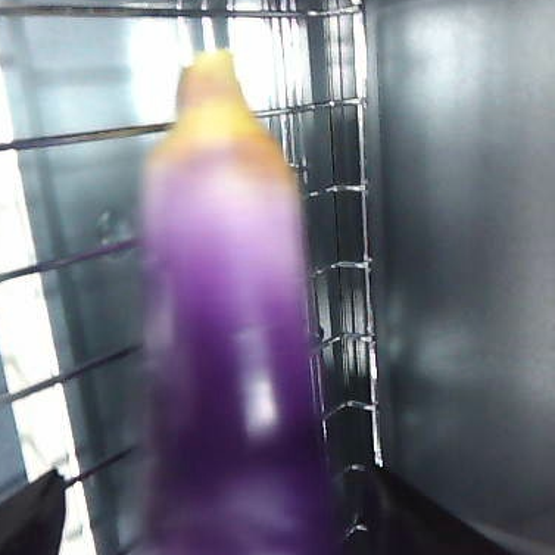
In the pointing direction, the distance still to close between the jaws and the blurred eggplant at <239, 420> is 2 centimeters.
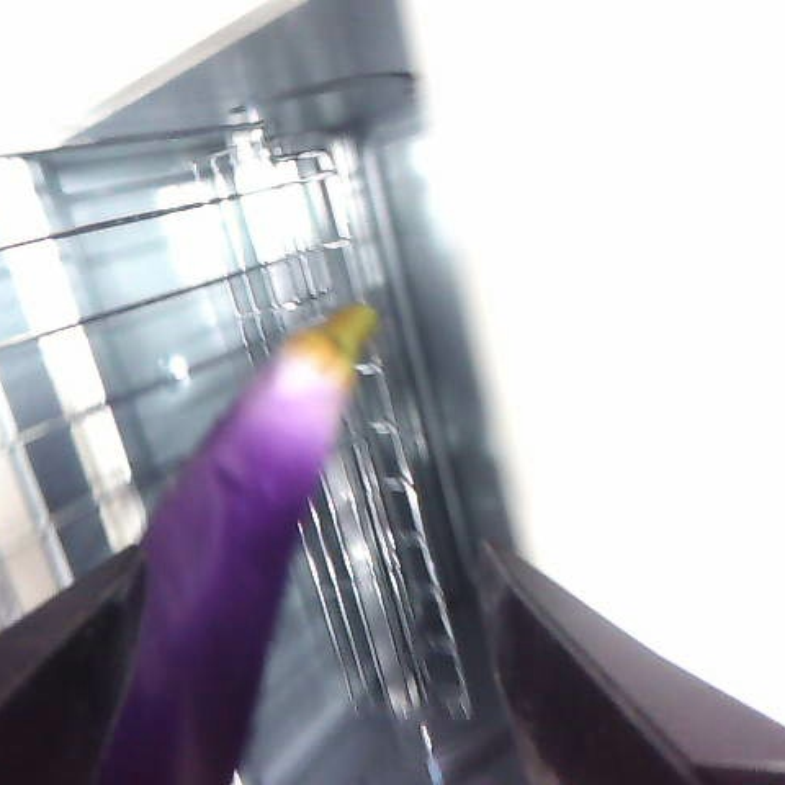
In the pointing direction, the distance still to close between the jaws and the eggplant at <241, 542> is 5 centimeters.
